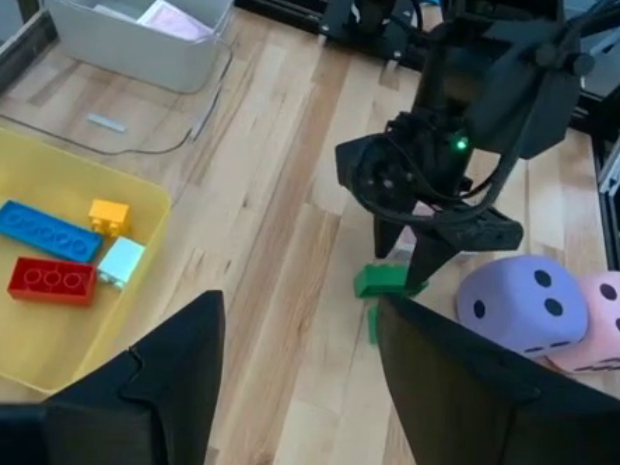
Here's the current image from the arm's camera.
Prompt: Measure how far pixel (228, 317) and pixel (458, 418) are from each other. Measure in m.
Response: I get 0.355 m.

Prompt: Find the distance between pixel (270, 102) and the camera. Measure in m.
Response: The depth is 0.569 m.

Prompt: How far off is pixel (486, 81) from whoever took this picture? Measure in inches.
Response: Close to 11.0 in.

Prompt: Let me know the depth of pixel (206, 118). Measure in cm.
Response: Approximately 52.9 cm.

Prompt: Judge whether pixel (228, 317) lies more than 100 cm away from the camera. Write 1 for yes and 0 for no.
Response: 0

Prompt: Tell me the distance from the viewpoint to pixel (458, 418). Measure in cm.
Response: I'd say 7.4 cm.

